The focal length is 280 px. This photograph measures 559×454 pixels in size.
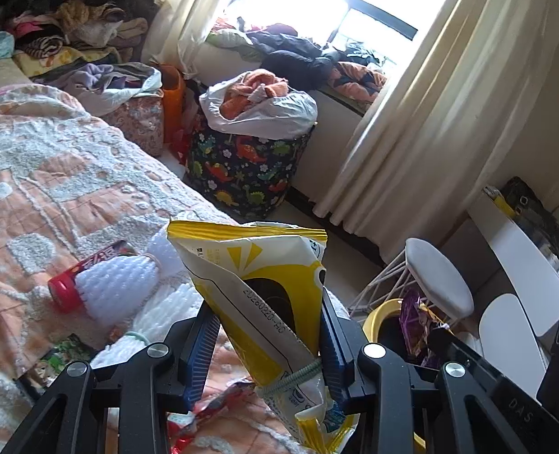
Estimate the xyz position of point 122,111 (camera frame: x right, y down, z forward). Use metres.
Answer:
(-0.675, -0.514, 0.999)

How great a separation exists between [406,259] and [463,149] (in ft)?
2.184

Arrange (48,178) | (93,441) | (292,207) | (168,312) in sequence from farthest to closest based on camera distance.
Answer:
(292,207)
(48,178)
(168,312)
(93,441)

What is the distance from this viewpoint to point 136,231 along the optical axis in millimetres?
285

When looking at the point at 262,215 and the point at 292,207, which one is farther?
the point at 292,207

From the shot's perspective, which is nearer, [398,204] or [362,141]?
[362,141]

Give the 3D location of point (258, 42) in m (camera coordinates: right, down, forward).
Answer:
(-0.105, -1.063, 1.343)

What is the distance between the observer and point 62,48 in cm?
86.4

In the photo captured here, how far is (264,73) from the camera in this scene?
105.2 centimetres

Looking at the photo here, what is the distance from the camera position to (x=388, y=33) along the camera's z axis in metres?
1.595

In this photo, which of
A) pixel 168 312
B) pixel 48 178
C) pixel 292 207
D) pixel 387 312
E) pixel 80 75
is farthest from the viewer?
pixel 292 207

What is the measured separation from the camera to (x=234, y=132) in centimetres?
102.1

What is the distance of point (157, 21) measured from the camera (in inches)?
47.46

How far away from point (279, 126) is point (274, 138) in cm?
5.4

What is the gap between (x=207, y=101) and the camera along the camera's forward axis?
3.396ft

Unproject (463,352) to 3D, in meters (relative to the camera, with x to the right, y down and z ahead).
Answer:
(0.127, 0.084, 0.144)

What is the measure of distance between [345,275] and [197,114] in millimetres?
1036

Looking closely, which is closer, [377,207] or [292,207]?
[377,207]

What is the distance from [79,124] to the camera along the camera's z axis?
38.6cm

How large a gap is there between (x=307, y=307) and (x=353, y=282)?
50.87 inches

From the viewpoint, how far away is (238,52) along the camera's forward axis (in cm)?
136.7

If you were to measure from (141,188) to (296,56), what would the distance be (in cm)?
124.1

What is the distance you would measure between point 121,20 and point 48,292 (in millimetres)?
1614
